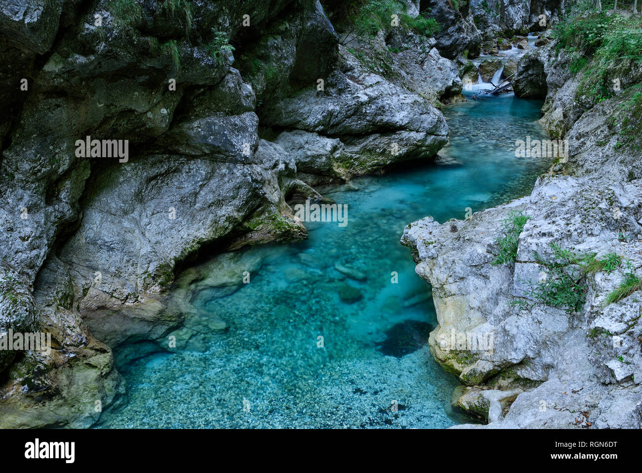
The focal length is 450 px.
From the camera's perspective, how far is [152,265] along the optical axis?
925cm

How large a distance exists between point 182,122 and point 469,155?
37.4 ft

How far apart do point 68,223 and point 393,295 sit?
6.51 meters

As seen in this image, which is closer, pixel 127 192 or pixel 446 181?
pixel 127 192

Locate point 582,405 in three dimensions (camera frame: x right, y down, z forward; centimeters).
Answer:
(278, 179, 479)

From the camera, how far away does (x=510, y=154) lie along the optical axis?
55.6 ft

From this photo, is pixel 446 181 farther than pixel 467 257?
Yes

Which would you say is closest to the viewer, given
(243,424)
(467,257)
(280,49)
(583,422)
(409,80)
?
(583,422)

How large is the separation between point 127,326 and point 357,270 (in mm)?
4885

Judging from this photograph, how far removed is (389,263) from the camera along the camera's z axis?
10.5 meters

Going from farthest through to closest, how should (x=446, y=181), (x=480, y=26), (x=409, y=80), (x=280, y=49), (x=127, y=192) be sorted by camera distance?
1. (x=480, y=26)
2. (x=409, y=80)
3. (x=446, y=181)
4. (x=280, y=49)
5. (x=127, y=192)

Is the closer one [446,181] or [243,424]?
[243,424]

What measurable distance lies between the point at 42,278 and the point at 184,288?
2553 mm

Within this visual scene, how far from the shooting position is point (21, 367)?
20.4 feet

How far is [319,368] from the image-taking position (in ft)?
24.3

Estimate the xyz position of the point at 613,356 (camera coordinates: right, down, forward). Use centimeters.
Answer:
(319, 130, 493)

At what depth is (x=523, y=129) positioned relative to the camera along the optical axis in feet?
64.4

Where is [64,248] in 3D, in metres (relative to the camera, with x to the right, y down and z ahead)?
(-4.90, 0.23, 8.64)

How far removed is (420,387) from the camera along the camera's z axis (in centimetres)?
697

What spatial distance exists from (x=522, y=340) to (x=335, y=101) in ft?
34.2

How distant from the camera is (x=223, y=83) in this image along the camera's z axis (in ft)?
32.8

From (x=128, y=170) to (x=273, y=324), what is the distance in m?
4.61

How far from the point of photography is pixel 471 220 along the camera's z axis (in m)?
9.04
